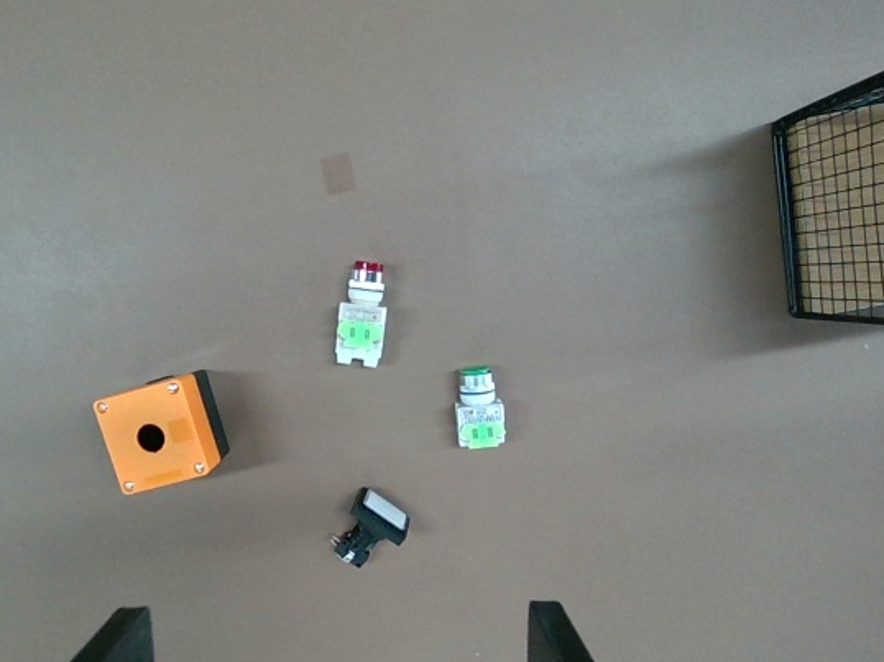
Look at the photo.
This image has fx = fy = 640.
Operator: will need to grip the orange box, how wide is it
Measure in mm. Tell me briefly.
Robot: 89 millimeters, roughly.
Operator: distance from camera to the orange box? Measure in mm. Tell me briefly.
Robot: Close to 480 millimeters.
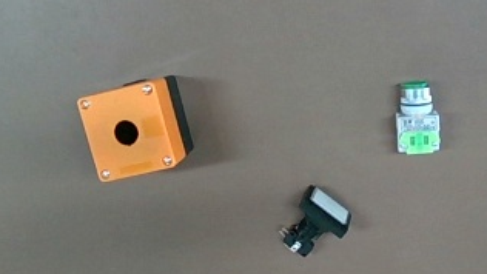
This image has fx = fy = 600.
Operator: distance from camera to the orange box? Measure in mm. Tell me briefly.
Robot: Close to 512 millimeters.
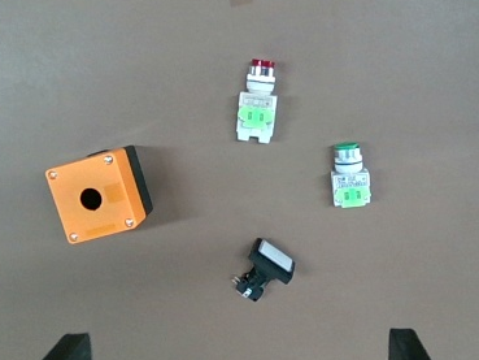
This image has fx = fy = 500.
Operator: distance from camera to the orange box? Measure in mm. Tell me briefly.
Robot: Close to 481 millimeters.
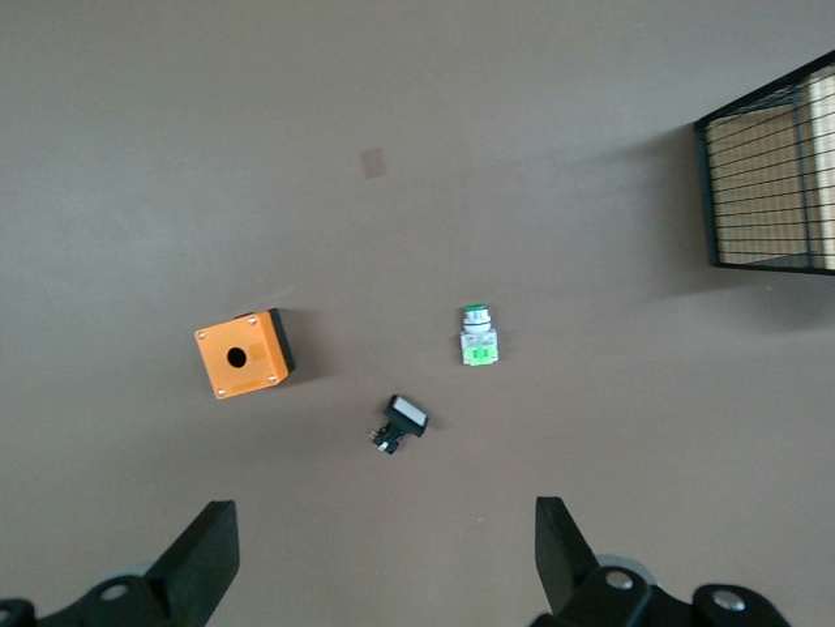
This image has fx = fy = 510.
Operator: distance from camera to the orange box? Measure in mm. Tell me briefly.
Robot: Close to 523 millimeters.
